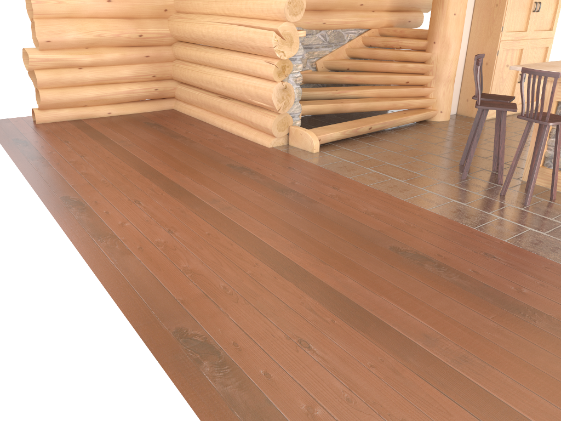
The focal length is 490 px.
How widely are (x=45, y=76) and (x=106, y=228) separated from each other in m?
4.48

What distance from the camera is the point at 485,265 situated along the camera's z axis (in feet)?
12.5

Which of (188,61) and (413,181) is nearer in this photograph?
(413,181)

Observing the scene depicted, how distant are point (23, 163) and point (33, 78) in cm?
256

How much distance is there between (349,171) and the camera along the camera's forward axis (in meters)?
5.83

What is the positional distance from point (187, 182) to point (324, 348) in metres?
3.06

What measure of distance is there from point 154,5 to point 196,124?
2204 mm

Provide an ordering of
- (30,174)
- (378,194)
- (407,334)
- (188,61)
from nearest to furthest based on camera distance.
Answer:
(407,334), (378,194), (30,174), (188,61)

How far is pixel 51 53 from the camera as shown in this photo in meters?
7.47

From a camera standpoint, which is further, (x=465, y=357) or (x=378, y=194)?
(x=378, y=194)

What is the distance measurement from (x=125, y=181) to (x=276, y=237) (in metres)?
2.14

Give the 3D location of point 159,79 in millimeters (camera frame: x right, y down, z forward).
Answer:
(-2166, -2343, 8674)

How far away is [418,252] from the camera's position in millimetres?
3977

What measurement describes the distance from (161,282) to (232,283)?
0.51 metres

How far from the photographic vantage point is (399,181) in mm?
5554

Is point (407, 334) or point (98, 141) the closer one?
point (407, 334)

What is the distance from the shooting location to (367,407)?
2.45 meters

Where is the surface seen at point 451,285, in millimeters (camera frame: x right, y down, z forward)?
(1239, 545, 3516)

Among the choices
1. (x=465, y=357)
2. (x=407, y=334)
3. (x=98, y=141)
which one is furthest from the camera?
(x=98, y=141)

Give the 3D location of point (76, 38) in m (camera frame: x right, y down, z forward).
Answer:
(-3.16, -2.67, 7.54)

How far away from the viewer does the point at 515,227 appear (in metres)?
4.46

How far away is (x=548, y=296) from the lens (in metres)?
3.41

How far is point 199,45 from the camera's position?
798 cm
